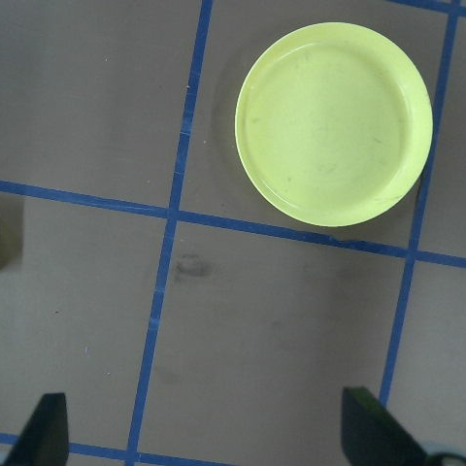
[request] In a per-half count of items, which half's total, left or right, does the yellow plate located at 334,116 not add to?
1. right 2. left
[reply] 2.
[request] Where would the yellow plate located at 334,116 land, top or bottom, once the image is given a quarter-turn counterclockwise?
1. top 2. bottom
[reply] 1.
